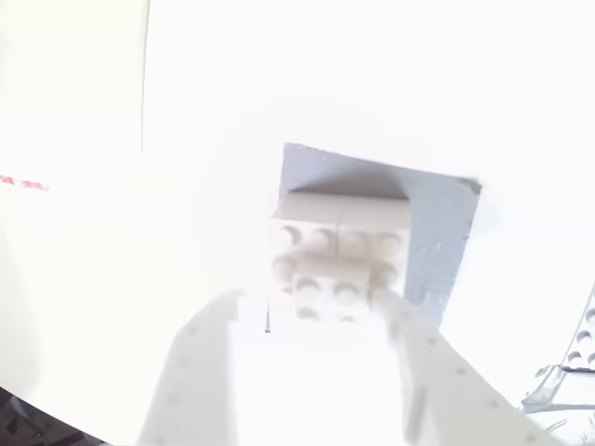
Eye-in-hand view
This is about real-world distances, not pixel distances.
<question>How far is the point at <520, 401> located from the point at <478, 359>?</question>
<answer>2.6 cm</answer>
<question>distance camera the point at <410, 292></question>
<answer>13.5 cm</answer>
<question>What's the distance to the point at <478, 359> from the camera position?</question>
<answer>13.9 cm</answer>
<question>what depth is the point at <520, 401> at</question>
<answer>14.1 cm</answer>
